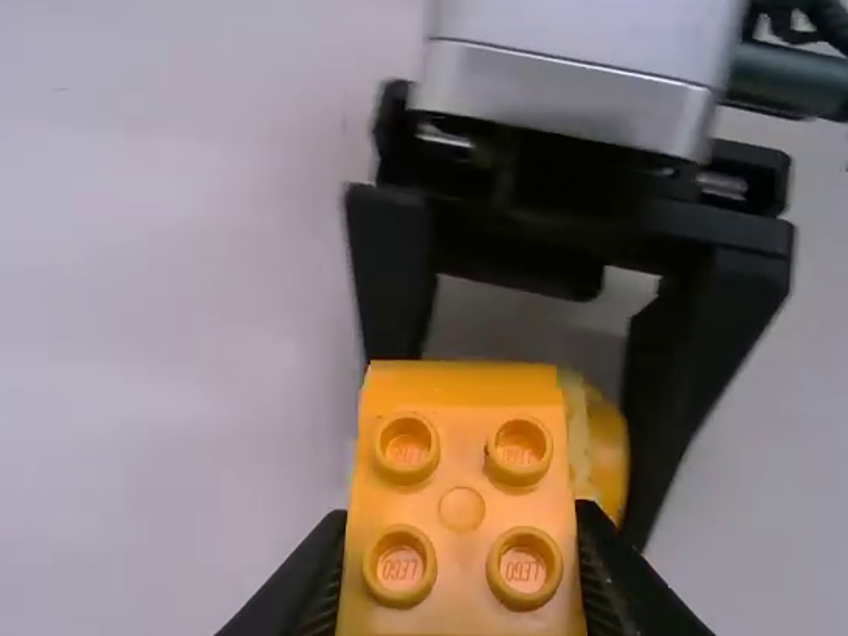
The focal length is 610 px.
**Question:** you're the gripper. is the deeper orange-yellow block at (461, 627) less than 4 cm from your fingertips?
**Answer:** yes

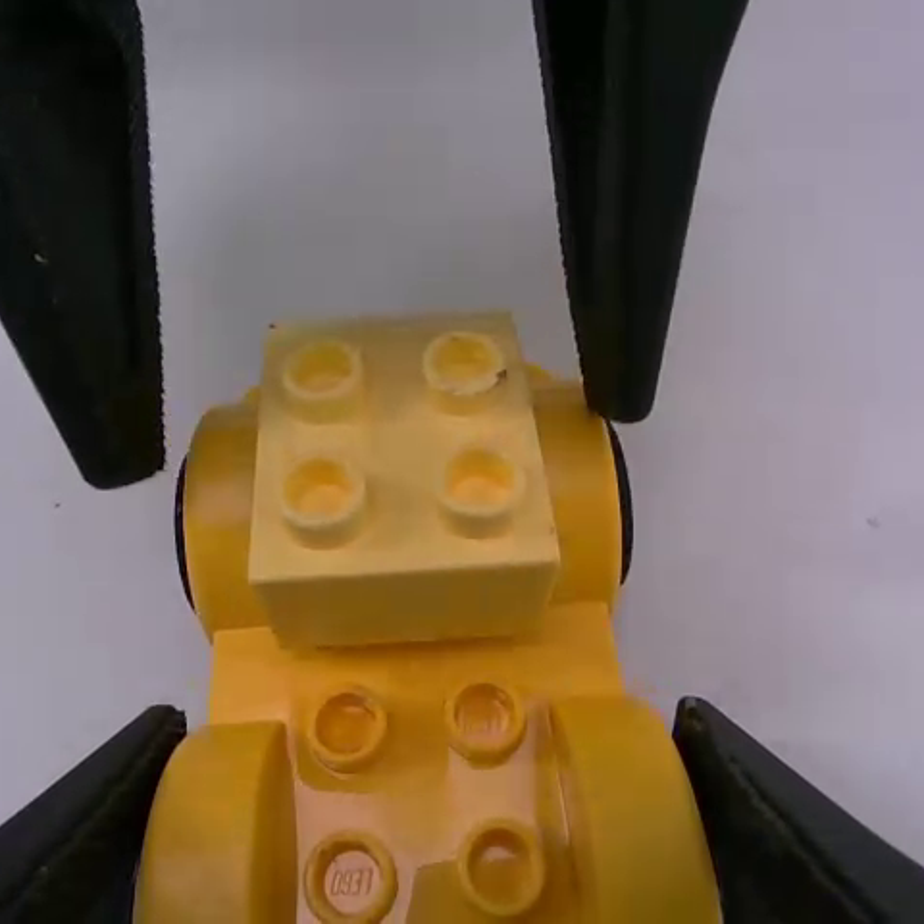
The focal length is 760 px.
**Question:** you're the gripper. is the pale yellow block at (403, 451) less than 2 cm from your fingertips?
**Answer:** no

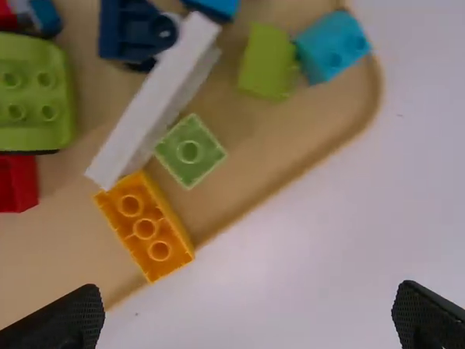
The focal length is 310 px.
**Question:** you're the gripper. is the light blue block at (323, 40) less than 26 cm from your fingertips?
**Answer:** yes

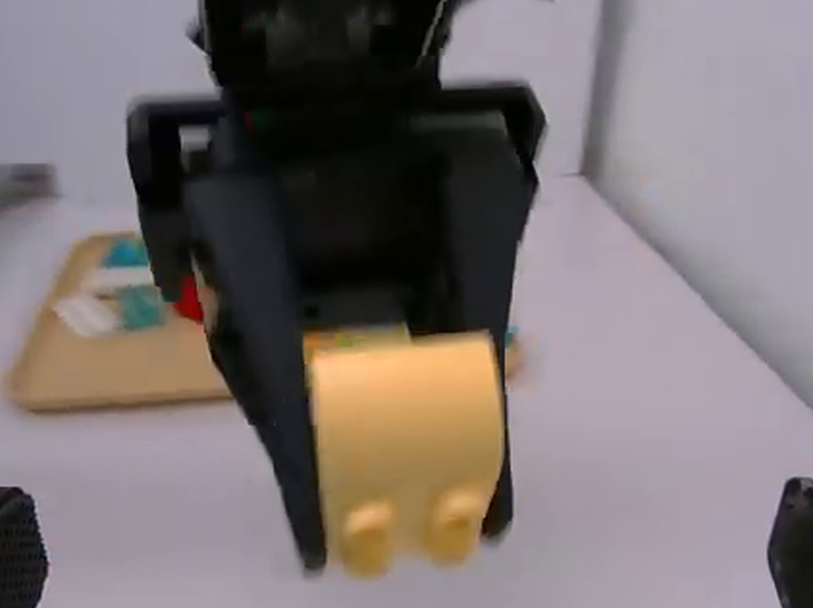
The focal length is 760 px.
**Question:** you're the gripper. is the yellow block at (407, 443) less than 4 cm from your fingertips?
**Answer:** yes

